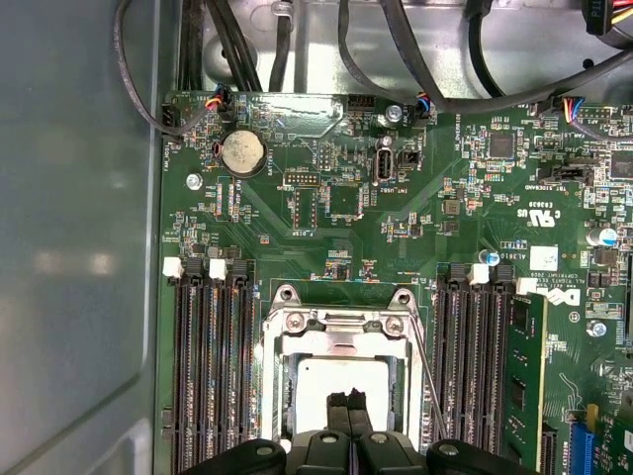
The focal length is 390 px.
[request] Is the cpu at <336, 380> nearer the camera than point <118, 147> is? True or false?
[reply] false
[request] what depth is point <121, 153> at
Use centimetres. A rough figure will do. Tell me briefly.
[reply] 16 centimeters, roughly.
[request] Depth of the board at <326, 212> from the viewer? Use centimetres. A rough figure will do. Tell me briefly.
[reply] 19 centimeters, roughly.
